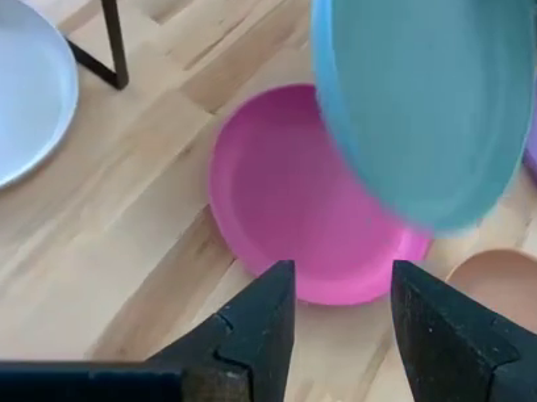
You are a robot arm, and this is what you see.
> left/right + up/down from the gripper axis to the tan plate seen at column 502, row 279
17.2 centimetres to the right; 14.9 centimetres down
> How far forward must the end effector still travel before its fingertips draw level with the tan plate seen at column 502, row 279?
26.3 centimetres
